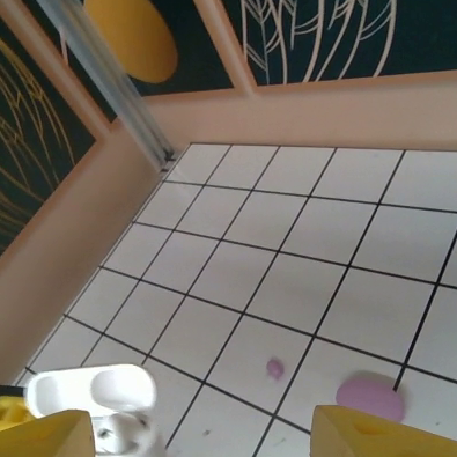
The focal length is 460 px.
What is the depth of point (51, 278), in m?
0.803
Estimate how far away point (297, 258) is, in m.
0.594
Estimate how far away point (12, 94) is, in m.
0.705
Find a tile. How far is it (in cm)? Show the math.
Location: (375, 312)
Opposite edges: (335, 297), (418, 324)
Size in the image = sqrt((418 - 335)^2 + (324 - 297)^2) = 87 px
Physical size: about 9.2 cm
Distance from the camera = focal length * physical size / size in the image = 460 * 9.2 / 87 = 48.6 cm
